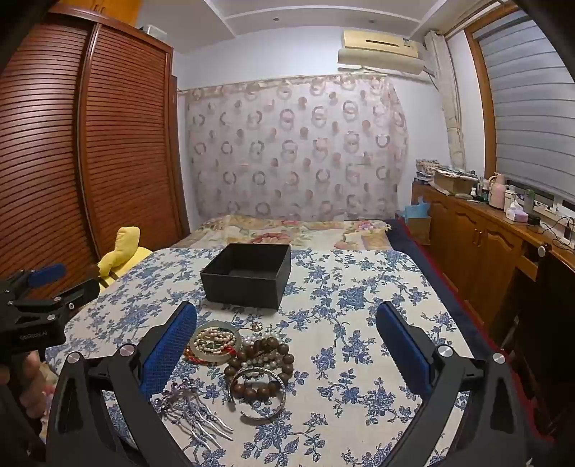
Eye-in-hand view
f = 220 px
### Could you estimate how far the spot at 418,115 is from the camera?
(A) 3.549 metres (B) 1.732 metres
(B) 1.732 metres

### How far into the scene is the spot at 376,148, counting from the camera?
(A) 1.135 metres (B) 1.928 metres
(B) 1.928 metres

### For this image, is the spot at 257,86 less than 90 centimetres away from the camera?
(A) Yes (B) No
(B) No

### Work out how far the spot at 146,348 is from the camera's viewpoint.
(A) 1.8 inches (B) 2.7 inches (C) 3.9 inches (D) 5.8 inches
(B) 2.7 inches

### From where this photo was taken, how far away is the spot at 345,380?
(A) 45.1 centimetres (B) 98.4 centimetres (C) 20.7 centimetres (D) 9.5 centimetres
(C) 20.7 centimetres

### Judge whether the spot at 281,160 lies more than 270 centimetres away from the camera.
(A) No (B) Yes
(A) No

